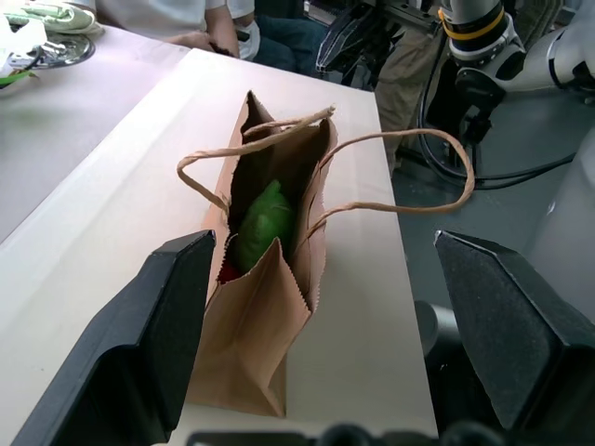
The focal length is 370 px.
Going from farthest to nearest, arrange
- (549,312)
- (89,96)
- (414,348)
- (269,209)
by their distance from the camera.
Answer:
1. (89,96)
2. (414,348)
3. (269,209)
4. (549,312)

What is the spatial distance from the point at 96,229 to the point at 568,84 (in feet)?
1.53

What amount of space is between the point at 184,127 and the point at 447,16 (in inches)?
12.97

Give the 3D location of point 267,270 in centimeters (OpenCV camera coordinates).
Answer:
(-1.6, 2.2, 18.3)

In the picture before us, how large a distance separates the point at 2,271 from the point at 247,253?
20.2 cm

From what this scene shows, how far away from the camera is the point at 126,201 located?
1.161ft

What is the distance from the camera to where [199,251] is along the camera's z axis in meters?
0.09

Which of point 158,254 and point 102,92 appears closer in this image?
point 158,254

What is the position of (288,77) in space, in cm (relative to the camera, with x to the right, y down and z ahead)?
(-1.8, -27.0, 65.9)

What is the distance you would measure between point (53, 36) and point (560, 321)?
670mm

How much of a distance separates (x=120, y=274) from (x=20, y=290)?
6.7 centimetres

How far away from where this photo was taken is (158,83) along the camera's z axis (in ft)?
1.77

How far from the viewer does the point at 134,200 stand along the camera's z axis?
0.36 meters

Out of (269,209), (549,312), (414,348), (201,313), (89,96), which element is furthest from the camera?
(89,96)

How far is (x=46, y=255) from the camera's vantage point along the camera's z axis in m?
0.29

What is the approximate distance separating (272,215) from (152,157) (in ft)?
0.82

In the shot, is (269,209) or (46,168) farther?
(46,168)

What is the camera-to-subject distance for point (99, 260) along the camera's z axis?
0.30 meters

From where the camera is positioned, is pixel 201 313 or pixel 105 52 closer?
pixel 201 313

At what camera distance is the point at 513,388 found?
0.07 m

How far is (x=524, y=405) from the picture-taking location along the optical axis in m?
0.07

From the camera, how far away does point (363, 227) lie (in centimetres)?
41.1

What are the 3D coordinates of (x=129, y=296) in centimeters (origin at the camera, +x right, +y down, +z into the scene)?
(-3.1, 1.3, 6.7)
